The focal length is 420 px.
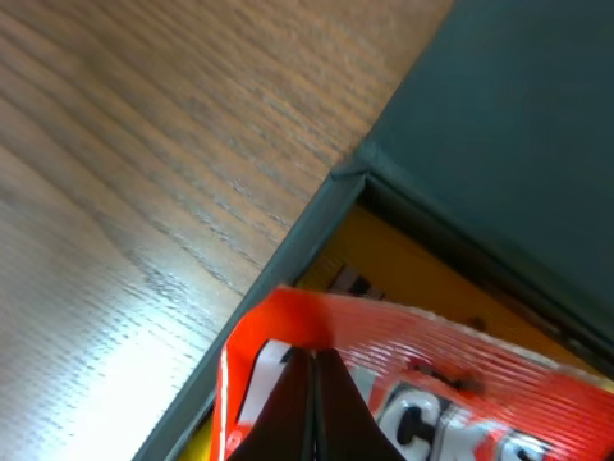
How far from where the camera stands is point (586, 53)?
0.532 ft

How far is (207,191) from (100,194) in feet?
0.152

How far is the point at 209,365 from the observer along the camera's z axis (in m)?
0.182

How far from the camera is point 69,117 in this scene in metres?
0.174

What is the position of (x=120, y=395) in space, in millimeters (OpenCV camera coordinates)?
(-84, 74, 187)

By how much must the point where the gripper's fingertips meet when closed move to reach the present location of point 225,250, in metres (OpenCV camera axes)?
(-0.035, -0.026, 0.085)

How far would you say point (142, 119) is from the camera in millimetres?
174

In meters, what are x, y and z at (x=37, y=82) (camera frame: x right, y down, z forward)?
(-0.113, -0.062, 0.173)

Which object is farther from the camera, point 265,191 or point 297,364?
point 265,191

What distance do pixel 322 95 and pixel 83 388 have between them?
168mm

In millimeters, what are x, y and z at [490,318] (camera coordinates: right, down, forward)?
(76, 36, 171)

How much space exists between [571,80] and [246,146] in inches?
5.25

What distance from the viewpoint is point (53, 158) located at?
0.176 meters

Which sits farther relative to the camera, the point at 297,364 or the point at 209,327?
the point at 209,327

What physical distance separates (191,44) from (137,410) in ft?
0.533

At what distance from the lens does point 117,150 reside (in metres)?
0.176

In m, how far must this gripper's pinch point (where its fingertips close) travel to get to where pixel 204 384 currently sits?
0.103

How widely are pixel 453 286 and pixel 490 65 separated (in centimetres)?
8.9

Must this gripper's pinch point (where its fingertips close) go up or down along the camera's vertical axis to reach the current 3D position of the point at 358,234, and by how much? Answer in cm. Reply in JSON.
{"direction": "up", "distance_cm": 3.3}

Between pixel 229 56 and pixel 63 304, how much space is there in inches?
5.10

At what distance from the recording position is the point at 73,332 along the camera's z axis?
0.605 ft

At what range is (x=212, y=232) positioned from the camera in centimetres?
17.9

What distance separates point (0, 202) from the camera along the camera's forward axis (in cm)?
17.9

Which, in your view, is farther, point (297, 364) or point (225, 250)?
point (225, 250)

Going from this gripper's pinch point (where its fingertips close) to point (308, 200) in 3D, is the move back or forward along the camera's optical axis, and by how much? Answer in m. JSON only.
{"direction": "forward", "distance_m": 0.082}
